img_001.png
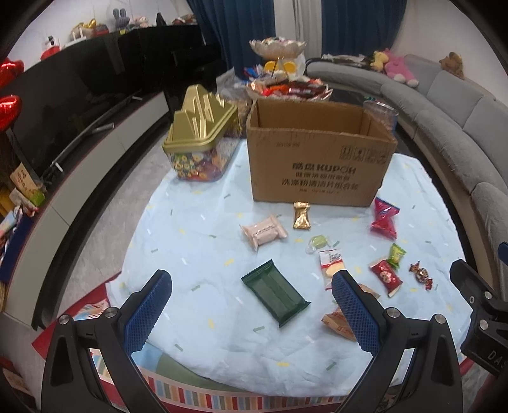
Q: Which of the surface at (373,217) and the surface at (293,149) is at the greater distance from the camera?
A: the surface at (373,217)
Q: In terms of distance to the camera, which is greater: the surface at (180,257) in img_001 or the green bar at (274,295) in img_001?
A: the surface at (180,257) in img_001
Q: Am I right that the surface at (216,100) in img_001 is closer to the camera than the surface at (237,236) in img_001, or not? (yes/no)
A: no
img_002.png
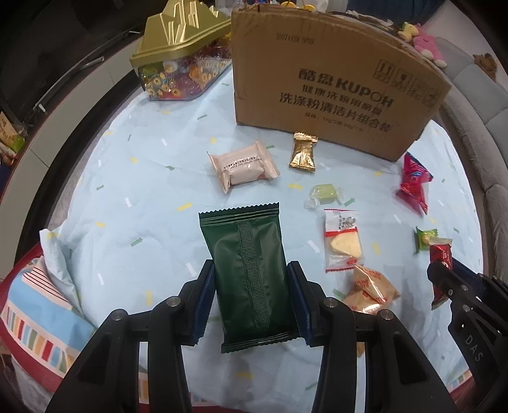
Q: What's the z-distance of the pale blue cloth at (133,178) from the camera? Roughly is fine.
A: ~0.21 m
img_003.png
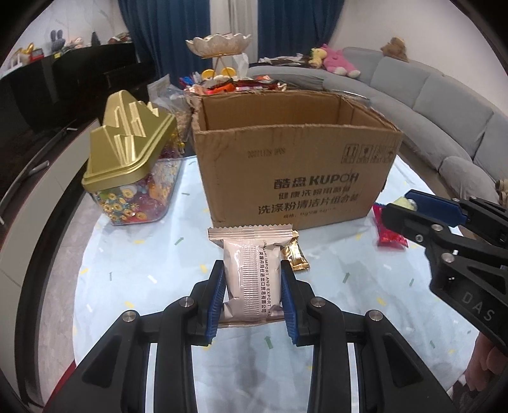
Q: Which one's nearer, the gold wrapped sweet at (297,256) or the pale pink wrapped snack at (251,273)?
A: the pale pink wrapped snack
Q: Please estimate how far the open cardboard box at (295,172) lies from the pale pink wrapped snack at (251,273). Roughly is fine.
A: ~0.12 m
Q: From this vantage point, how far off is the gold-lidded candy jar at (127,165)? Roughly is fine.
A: ~0.21 m
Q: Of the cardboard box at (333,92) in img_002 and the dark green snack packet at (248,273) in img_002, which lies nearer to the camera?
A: the dark green snack packet
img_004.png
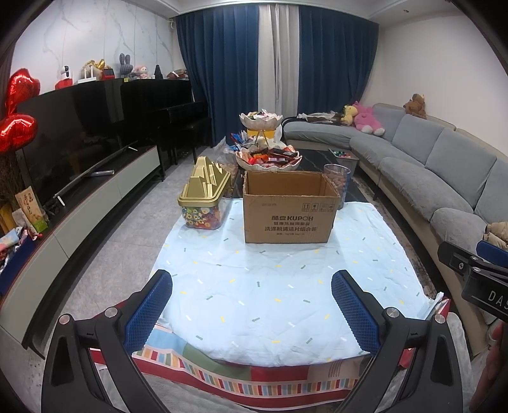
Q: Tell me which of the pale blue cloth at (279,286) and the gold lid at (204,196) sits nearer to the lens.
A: the pale blue cloth
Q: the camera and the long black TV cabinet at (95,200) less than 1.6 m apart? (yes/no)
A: yes
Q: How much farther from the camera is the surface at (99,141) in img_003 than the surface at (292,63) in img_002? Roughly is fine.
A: 0.05 m
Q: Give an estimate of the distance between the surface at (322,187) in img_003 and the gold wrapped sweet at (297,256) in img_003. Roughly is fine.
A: ~0.09 m
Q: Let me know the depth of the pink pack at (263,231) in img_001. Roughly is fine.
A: ~0.30 m
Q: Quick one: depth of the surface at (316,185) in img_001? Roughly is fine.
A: ~0.32 m
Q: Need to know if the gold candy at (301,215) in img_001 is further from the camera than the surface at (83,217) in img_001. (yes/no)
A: no
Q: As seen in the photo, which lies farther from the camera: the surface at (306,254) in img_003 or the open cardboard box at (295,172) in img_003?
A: the surface at (306,254) in img_003
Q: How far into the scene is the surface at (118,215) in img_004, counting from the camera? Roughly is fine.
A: ~1.30 m
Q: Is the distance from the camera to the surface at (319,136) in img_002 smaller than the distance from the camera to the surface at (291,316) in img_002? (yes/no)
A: no
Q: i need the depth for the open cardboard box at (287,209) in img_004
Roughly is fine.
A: ~0.46 m
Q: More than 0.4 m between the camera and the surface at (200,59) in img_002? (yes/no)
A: no
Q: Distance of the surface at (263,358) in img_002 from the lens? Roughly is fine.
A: ~0.14 m
